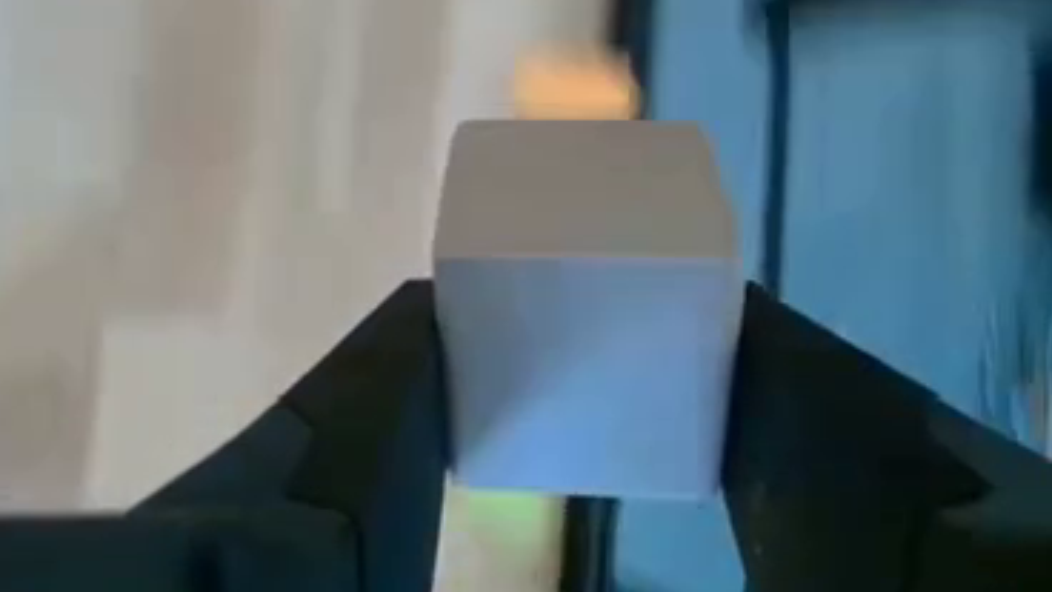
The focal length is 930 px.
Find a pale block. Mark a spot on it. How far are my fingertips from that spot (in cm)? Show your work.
Where the fingertips would meet: at (560, 336), depth ≈ 10.9 cm
Pale block: at (587, 307), depth ≈ 9.0 cm
Ahead = object depth − fingertip depth = 9.0 − 10.9 = -1.9 cm
Right of the fingertips ≈ 0.1 cm
Down from the fingertips ≈ -0.6 cm
Total distance = √(ahead² + right² + down²) = √((-1.9)² + 0.1² + (-0.6)²) = 2.0 cm
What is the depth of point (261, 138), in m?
0.351
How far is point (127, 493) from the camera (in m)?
0.314
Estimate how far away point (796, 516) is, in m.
0.074
